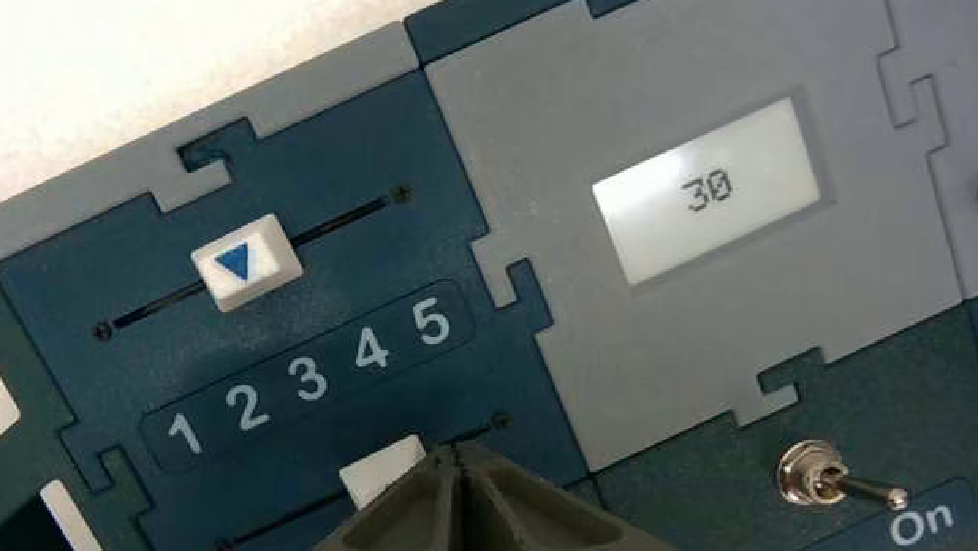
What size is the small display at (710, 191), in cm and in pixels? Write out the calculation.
True span: about 4.9 cm
Edge pixels: (611, 236), (808, 148)
Span in the image = sqrt((808 - 611)^2 + (236 - 148)^2) = 216 px
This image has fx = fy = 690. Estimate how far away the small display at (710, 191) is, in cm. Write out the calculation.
Depth = focal length * true span / span in the image = 690 * 4.9 / 216 = 15.7 cm
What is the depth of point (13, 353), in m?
0.15
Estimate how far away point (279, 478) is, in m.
0.16
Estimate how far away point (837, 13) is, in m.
0.15
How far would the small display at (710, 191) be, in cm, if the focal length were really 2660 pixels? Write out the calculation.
Depth = focal length * true span / span in the image = 2660 * 4.9 / 216 = 60.3 cm
